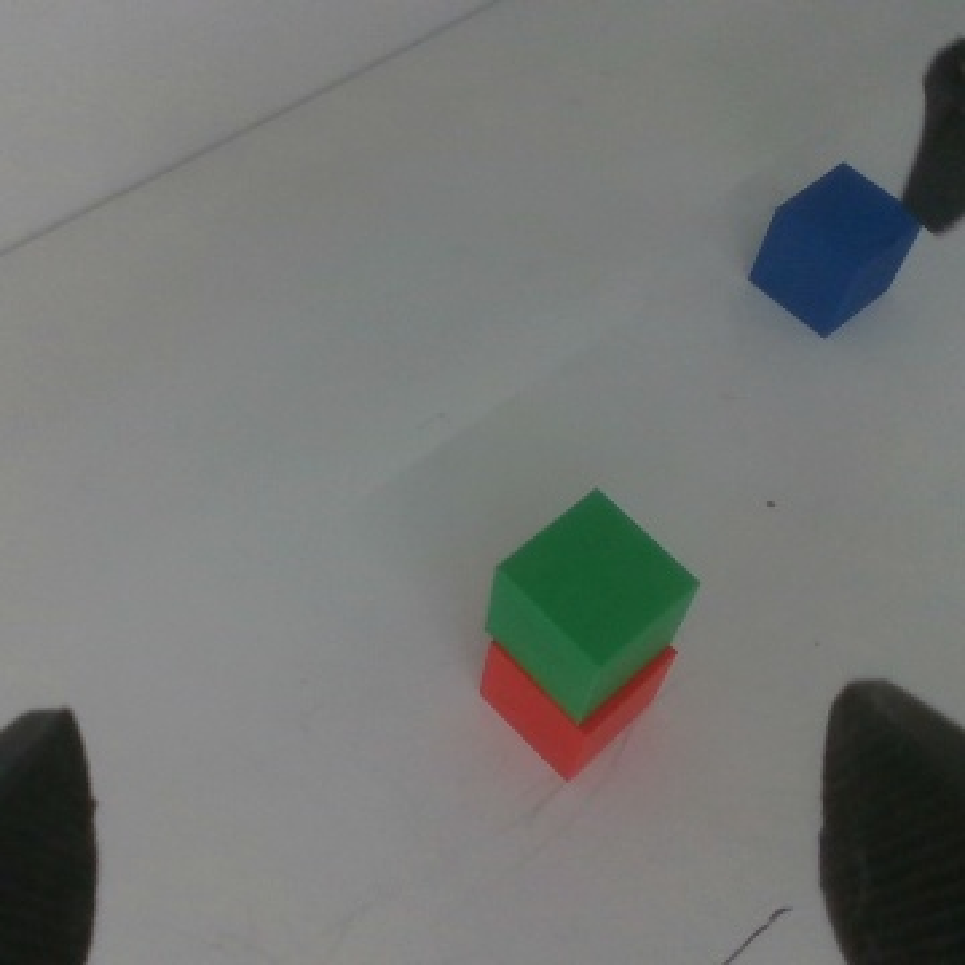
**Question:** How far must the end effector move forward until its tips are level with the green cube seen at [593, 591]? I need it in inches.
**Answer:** 10.3

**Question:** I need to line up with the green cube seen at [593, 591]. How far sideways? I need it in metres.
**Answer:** right by 0.051

